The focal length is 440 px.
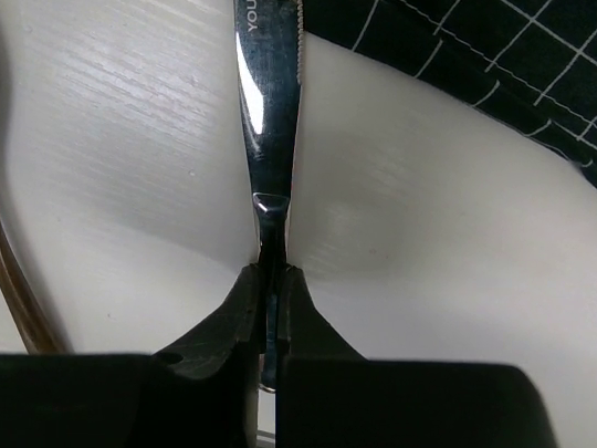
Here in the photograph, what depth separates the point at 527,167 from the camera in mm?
127

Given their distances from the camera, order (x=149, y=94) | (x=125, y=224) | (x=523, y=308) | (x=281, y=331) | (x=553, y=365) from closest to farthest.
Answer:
(x=281, y=331) < (x=149, y=94) < (x=125, y=224) < (x=523, y=308) < (x=553, y=365)

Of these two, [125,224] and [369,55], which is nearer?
[369,55]

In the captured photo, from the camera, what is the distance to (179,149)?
0.12 meters

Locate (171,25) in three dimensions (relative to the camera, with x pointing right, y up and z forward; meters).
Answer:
(-0.031, 0.048, 0.104)

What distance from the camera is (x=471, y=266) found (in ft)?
0.49

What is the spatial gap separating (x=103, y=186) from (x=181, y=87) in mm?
41

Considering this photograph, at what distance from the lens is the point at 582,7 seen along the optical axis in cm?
9.9

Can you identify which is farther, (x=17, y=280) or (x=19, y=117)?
(x=17, y=280)

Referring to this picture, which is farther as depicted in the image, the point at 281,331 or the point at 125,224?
the point at 125,224

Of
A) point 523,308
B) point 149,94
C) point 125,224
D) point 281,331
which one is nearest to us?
point 281,331

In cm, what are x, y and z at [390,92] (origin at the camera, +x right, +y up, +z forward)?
(2.4, 3.4, 11.4)

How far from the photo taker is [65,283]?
0.502ft

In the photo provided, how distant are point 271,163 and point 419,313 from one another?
0.274 feet

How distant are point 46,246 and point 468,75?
13.9 centimetres

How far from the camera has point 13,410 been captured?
0.03 meters

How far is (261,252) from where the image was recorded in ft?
0.46

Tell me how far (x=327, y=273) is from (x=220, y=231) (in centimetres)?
4.0

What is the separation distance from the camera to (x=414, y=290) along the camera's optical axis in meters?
0.15

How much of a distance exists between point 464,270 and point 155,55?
11.8 centimetres

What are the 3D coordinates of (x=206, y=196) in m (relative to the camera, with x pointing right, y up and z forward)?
(-0.028, 0.008, 0.132)

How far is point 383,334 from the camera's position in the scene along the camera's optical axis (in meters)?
0.17

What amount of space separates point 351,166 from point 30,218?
0.10 metres
